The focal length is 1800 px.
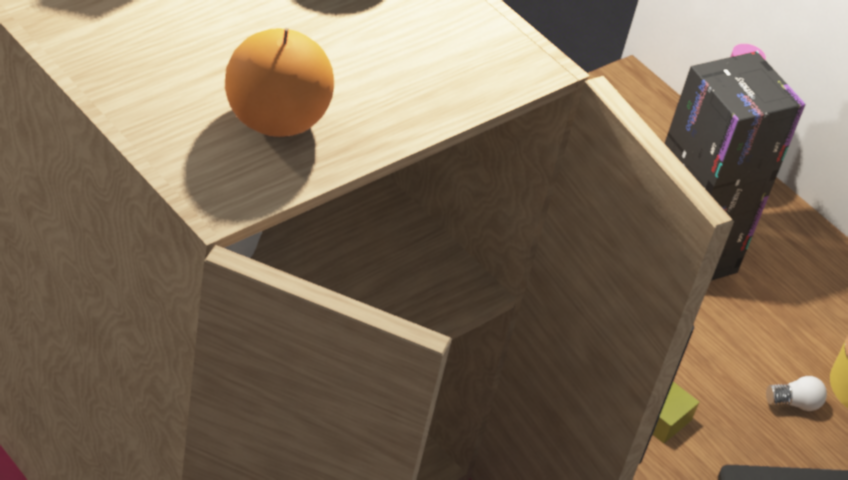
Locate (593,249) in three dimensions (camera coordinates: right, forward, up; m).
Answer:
(0.109, 1.158, -0.006)

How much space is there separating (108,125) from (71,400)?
0.262 m

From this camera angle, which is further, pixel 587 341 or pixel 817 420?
pixel 817 420

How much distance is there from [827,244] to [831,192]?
0.049 metres

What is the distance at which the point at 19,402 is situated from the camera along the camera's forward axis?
4.222 ft

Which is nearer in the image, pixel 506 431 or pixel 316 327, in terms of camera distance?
pixel 316 327

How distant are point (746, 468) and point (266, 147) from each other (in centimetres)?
59.0

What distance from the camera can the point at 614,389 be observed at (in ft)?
3.874

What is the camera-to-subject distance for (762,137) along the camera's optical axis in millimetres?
1477

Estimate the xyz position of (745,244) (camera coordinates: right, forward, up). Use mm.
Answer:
(284, 1585, -4)

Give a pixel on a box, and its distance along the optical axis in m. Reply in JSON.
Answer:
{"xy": [735, 140], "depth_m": 1.461}

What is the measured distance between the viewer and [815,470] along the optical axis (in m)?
1.448

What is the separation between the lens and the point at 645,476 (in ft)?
4.697

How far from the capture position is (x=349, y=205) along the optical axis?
1.293 m

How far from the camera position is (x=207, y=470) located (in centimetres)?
107.4

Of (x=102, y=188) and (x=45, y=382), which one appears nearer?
(x=102, y=188)

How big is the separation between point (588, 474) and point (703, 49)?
622 mm

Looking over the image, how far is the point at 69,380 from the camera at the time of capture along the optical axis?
3.918 ft
